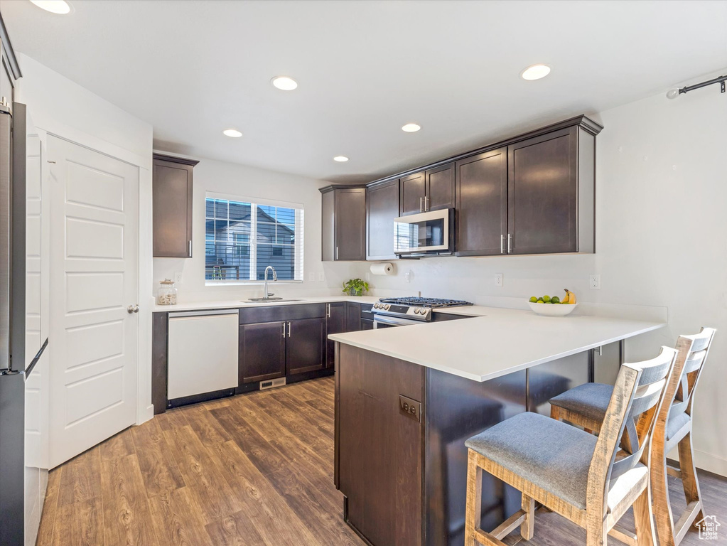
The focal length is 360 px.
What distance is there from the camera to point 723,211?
2.18m

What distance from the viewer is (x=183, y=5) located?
1.65 m

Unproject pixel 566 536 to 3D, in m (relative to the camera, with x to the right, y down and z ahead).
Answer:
(0.95, 1.24, 1.68)

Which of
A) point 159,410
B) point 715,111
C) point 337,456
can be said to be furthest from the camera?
point 159,410

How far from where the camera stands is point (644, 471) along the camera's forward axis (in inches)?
49.4

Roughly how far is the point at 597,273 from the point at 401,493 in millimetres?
2291

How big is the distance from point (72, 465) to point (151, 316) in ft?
3.71

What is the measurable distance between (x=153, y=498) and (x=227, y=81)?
2495 mm

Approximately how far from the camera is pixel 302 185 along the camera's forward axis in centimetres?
471

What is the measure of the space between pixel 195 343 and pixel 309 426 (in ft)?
4.33

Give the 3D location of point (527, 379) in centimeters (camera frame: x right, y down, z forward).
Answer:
(80, 52, 176)

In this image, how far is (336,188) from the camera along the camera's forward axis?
4.59 m

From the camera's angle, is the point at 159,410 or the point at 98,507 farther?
the point at 159,410

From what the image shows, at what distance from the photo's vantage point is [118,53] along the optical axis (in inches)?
79.9

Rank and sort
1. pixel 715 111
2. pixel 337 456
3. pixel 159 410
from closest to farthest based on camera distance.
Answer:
pixel 337 456, pixel 715 111, pixel 159 410

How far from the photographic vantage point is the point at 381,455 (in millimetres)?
1545

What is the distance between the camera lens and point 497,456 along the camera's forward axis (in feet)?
4.14

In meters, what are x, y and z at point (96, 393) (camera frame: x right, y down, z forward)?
(-1.91, 0.86, 2.57)

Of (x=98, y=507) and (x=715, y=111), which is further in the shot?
(x=715, y=111)

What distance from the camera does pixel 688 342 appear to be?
4.52 ft

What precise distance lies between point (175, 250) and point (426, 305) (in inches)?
97.3

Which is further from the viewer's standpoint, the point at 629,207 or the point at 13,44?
the point at 629,207

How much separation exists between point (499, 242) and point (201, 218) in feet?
10.1
